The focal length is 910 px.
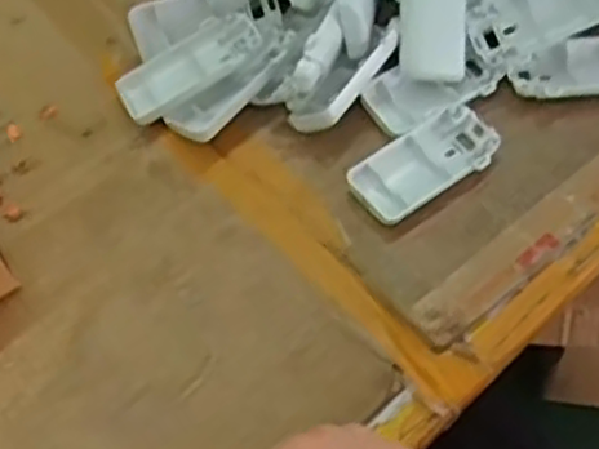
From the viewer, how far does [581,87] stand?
1.914 feet

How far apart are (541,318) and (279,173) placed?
0.18m

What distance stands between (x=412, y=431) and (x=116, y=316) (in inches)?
6.97

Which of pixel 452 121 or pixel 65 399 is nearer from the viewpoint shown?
pixel 65 399

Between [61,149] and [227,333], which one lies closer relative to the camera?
[227,333]

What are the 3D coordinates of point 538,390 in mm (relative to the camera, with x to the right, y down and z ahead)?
(337, 233, 1256)

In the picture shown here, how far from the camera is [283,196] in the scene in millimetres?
552

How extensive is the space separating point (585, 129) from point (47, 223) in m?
0.34

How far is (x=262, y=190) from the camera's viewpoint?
21.72 inches

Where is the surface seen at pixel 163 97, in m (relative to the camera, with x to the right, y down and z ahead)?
(-0.086, -0.081, 0.592)

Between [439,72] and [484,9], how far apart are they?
0.05 m

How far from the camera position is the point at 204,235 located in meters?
0.54

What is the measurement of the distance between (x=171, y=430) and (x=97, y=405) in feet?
0.14

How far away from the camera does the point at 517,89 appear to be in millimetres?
578

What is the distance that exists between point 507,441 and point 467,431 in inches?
2.35

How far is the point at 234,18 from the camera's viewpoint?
23.32 inches

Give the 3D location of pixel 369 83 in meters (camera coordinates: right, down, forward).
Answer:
(0.045, -0.089, 0.577)

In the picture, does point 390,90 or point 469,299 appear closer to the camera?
point 469,299

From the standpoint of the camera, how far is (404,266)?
0.53 meters

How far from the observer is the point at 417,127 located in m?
0.56

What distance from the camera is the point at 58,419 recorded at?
49.3cm
